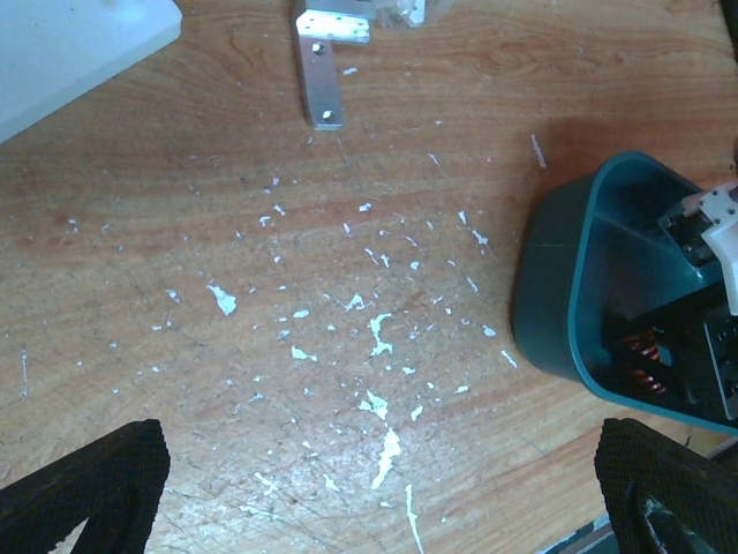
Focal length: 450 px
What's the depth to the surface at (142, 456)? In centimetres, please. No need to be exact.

Maybe 9 centimetres.

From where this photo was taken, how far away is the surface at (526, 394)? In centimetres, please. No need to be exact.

The surface at (526, 394) sits about 33 centimetres away.

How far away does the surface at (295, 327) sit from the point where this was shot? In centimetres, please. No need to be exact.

It's 26 centimetres away.

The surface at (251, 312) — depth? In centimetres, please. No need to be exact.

Estimated at 25 centimetres.

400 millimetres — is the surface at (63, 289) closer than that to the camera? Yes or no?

Yes

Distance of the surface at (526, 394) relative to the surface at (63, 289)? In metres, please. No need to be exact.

They're about 0.30 metres apart.

